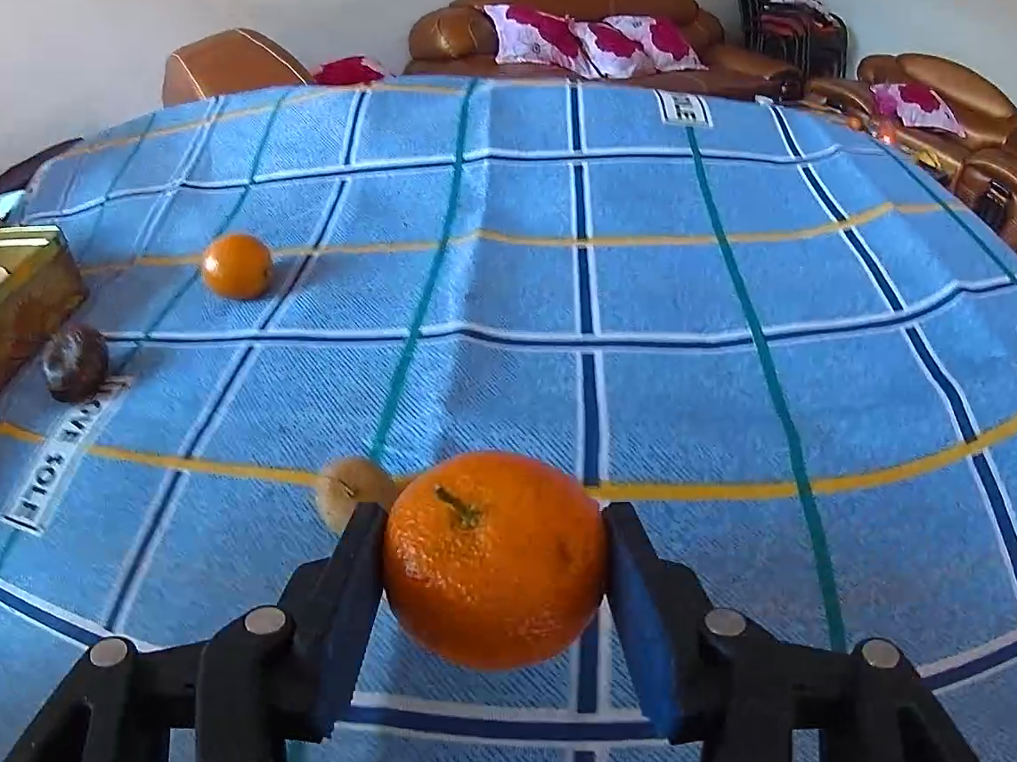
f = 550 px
With two side-by-side cameras at this spot, which would have the bigger pixel offset between views: the small orange at (495, 547) or the dark round fruit at (75, 358)?

the small orange

When the dark round fruit at (75, 358) is spotted before the small orange at (495, 547) during a straight side-to-side glance across the photo, toward which side, left or right, is the glance moving?

right

To avoid crossing, the arm entering from the image's left edge should take which object, the dark round fruit at (75, 358) or the small orange at (495, 547)?

the dark round fruit

